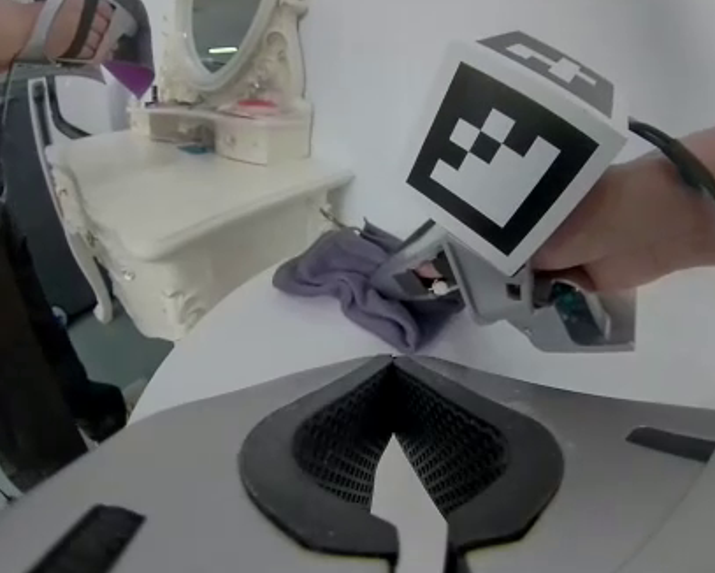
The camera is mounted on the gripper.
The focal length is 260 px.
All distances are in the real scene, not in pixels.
Query: How far is pixel (577, 167) away from pixel (427, 6)?
Result: The straight-line distance between pixel (577, 167) and pixel (427, 6) is 51.0 cm.
Query: How far is pixel (171, 246) away from pixel (568, 313)?
Result: The straight-line distance between pixel (171, 246) and pixel (568, 313) is 35.0 cm.
Query: How far is pixel (250, 30) away from pixel (213, 289)?
Result: The straight-line distance between pixel (250, 30) and pixel (213, 289) is 57.5 cm.
Query: Pixel (568, 313) is how far from the camera?
Result: From the lens, pixel (568, 313) is about 12.6 cm away.
Query: distance camera pixel (427, 6)
Result: Along the camera's viewing axis, pixel (427, 6) is 29.9 cm out.
Query: Next: pixel (250, 30) or pixel (171, 246), which is closer to the camera?
Result: In the depth comparison of pixel (250, 30) and pixel (171, 246), the closer one is pixel (171, 246).
Query: Estimate the distance from the camera to pixel (146, 169).
Result: The distance from the camera to pixel (146, 169) is 40.5 cm.
